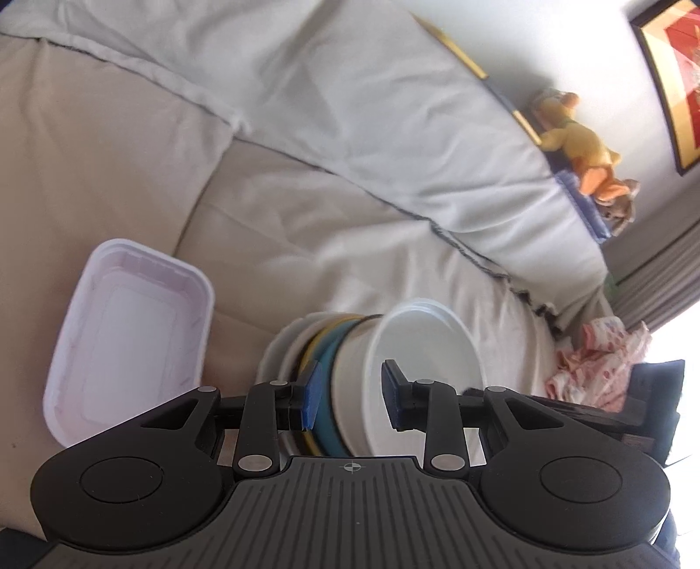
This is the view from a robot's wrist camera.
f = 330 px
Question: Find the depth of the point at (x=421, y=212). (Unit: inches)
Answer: Roughly 23.5 inches.

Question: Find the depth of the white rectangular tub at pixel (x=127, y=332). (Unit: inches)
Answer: Roughly 9.0 inches.

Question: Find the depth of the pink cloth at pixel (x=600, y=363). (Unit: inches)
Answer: Roughly 28.8 inches.

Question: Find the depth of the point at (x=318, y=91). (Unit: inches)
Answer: Roughly 17.3 inches.

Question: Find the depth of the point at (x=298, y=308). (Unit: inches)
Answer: Roughly 13.4 inches.

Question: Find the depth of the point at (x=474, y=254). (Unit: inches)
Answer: Roughly 28.5 inches.

